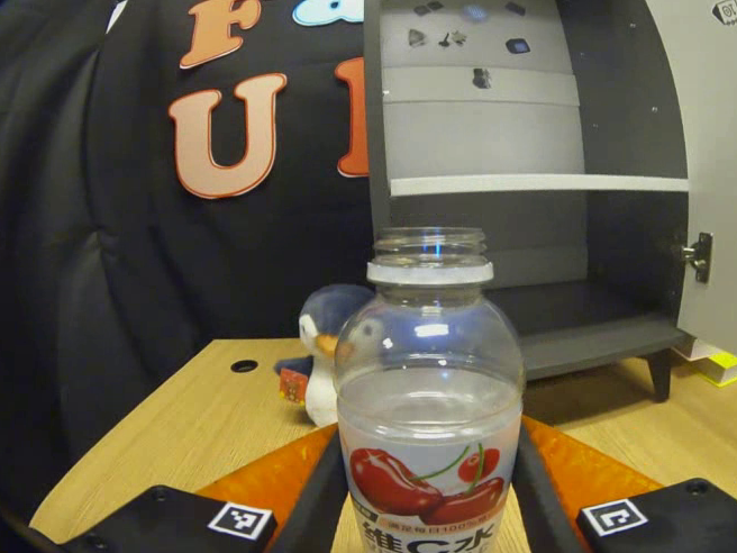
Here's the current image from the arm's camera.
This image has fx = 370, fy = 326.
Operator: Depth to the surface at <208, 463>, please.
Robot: 16.1 inches
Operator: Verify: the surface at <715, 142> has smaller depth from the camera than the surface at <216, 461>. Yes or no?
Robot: yes
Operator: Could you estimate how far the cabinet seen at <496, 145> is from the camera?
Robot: 22.7 inches
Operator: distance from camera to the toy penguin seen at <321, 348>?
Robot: 16.0 inches
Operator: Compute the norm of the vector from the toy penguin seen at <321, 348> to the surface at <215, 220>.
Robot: 24.0 inches
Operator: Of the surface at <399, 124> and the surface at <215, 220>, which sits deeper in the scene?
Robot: the surface at <215, 220>
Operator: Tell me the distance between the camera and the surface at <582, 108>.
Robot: 20.7 inches
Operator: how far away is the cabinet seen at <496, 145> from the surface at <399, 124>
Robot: 7.1 inches
